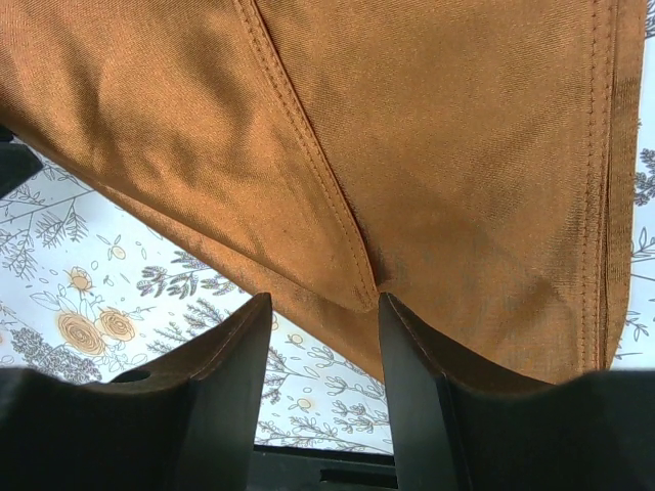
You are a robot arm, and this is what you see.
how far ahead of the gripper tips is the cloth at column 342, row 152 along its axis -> approx. 2.4 in
